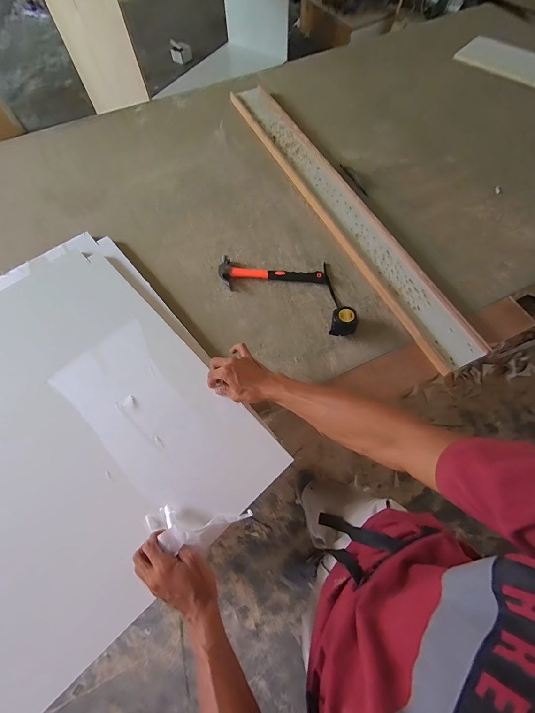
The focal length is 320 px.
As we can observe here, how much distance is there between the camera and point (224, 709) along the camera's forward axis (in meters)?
0.356

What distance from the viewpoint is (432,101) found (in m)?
1.088

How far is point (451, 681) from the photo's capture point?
0.236 meters

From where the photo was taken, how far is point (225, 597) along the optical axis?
1179mm

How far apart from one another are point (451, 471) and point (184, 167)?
1065 millimetres

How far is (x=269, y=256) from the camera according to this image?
840 mm

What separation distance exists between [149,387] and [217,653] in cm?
44.2

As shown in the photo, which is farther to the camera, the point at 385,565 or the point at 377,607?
the point at 385,565

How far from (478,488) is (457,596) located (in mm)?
93

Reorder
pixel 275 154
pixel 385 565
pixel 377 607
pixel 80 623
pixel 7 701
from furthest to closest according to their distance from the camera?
pixel 275 154, pixel 80 623, pixel 7 701, pixel 385 565, pixel 377 607

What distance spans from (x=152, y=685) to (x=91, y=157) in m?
1.738

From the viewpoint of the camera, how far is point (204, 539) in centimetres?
54.4

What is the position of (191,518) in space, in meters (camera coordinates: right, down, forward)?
(-0.130, 0.275, 0.550)

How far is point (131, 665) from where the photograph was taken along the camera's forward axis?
1105 millimetres

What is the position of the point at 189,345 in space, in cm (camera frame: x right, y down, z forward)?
(-16.8, -2.5, 69.9)

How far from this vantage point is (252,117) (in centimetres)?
104.8

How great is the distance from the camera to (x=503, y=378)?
1.430 m

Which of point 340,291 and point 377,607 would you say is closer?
point 377,607

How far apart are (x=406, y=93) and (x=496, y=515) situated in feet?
4.813

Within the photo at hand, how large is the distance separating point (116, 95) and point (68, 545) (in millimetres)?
2145

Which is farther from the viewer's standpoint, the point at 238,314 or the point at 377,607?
the point at 238,314

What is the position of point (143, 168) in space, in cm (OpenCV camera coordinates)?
(-38.1, -57.7, 99.3)

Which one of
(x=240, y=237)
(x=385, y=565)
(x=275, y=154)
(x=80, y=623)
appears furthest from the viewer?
(x=275, y=154)
